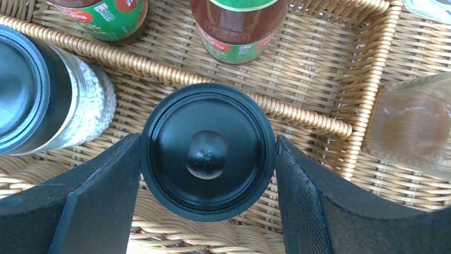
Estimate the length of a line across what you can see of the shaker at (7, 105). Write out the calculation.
Real size: about 5.7 cm
Endpoints: (7, 27), (7, 154)
Apparent size = 154 - 27 = 127 px
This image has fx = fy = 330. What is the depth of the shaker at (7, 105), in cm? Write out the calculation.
Distance from the camera = focal length * real size / apparent size = 330 * 5.7 / 127 = 14.8 cm
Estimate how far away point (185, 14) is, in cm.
26.6
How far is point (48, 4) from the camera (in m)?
0.263
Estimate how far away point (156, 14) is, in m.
0.264
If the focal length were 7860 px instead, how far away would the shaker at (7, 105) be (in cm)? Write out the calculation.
Distance from the camera = focal length * real size / apparent size = 7860 * 5.7 / 127 = 352.8 cm
